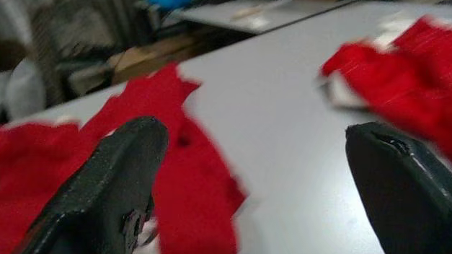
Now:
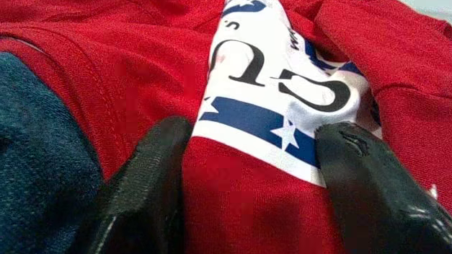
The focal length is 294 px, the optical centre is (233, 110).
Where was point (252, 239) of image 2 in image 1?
out of view
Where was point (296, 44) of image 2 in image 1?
hidden
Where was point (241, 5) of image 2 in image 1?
hidden
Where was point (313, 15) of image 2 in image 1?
hidden
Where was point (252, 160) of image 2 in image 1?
out of view
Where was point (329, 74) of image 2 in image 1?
hidden
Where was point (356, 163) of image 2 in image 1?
on the gripper
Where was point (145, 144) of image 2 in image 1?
on the gripper
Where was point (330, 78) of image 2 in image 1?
hidden
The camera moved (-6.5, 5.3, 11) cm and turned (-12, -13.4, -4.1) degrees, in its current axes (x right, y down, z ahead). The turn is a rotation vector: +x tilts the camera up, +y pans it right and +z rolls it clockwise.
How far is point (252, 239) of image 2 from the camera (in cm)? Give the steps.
In image 1: out of view, so can't triangulate
Depth by eye ~ 7.5 cm
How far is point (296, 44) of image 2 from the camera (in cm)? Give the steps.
In image 1: hidden, so can't triangulate
Depth by eye ~ 15.6 cm
